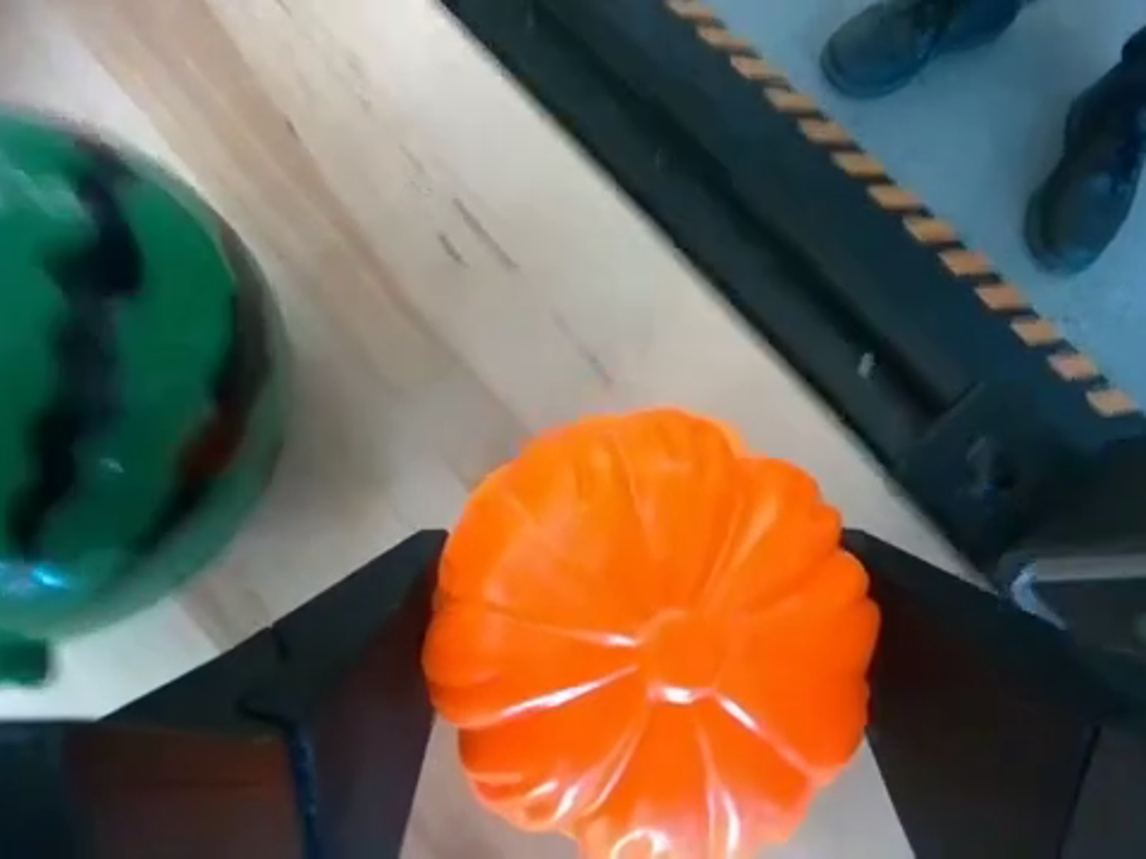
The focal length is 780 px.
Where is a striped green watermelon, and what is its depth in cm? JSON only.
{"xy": [17, 385], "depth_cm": 6.8}
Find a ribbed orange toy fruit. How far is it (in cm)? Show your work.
Position in the image: (650, 626)
Opposite edges: (432, 606), (870, 666)
Apparent size = √((870 - 432)² + (666 - 606)²) = 442 px
True size ≈ 5.1 cm
Distance = focal length × true size / apparent size = 780 × 5.1 / 442 = 9.0 cm
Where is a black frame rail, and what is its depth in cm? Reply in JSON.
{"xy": [865, 313], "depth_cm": 11.8}
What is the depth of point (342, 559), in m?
0.113
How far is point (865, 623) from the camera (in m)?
0.088
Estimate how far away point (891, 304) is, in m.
0.119
